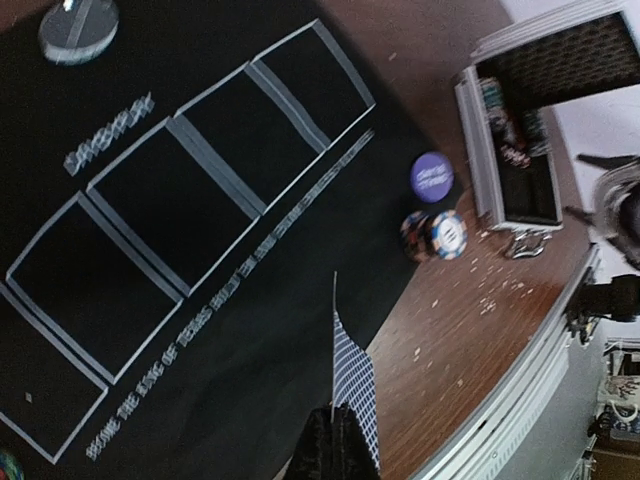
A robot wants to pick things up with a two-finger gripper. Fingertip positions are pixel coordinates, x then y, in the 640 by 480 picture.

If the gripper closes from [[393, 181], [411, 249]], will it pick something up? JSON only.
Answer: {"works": false, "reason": "finger_hits_object"}

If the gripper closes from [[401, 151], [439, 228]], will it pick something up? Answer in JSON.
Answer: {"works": false, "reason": "finger_hits_object"}

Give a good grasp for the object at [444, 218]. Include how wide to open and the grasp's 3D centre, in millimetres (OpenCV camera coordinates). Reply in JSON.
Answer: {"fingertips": [[420, 204], [430, 271]], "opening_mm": 60, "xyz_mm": [86, -11, 293]}

